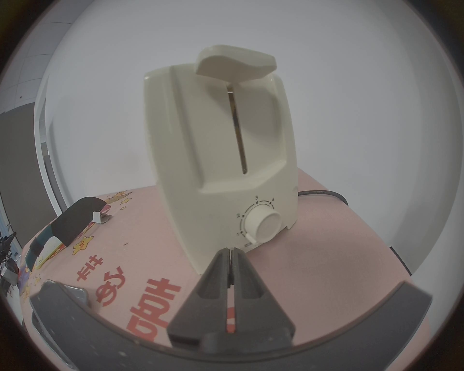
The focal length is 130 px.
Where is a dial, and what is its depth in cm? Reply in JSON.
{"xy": [262, 226], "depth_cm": 8.7}
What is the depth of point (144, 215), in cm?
22.1
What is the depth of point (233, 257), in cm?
7.7
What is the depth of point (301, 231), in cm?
12.6
